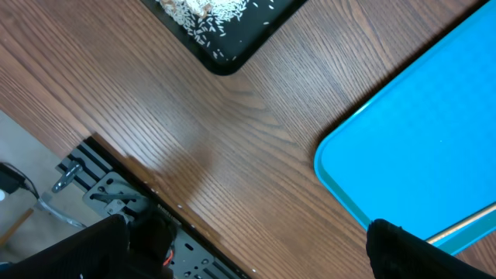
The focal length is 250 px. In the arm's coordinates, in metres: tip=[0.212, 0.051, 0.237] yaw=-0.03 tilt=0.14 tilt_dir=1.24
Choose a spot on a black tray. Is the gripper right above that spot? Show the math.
Black tray: at (246, 31)
Spot straight below the gripper: (240, 106)
Gap right in the picture ≈ 0.007 m
Gap up in the picture ≈ 0.091 m
Picture right, in the arm's axes = (cos(yaw), sin(yaw)) = (cos(-0.03), sin(-0.03)) = (1.000, -0.030)
Picture up, in the arm's axes = (-sin(yaw), cos(yaw)) = (0.030, 1.000)
Move = gap right * picture right + gap up * picture up = 0.007 * (1.000, -0.030) + 0.091 * (0.030, 1.000) = (0.010, 0.091) m
Goal = tip + move = (0.212, 0.051) + (0.010, 0.091) = (0.222, 0.142) m
Length of the move = sqrt(0.010^2 + 0.091^2) = 0.092 m
Lined up (within 0.02 m)? 0.092 >= 0.02, so no
